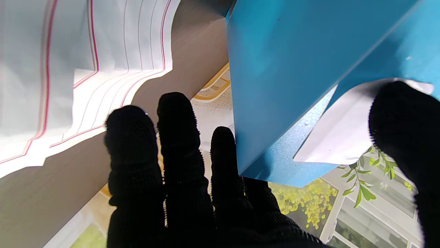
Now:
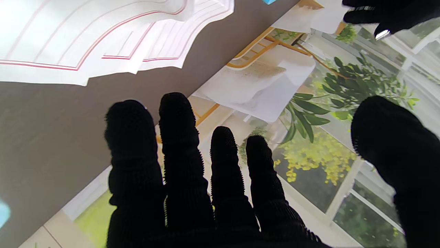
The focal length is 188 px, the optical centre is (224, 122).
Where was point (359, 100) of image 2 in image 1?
hidden
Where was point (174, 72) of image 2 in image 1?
hidden
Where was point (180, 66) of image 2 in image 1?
hidden
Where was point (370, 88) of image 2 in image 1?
hidden
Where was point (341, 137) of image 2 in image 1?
hidden
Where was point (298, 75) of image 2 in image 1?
hidden
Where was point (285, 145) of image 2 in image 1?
hidden
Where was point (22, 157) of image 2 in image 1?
out of view
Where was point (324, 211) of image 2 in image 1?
out of view
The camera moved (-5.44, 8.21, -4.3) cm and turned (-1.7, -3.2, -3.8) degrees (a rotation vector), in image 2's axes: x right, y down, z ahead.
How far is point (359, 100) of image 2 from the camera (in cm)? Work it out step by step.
Same point in image 1: hidden, so can't triangulate
Estimated depth ~ 54.4 cm
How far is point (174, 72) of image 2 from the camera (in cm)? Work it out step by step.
Same point in image 1: hidden, so can't triangulate
Estimated depth ~ 33.6 cm
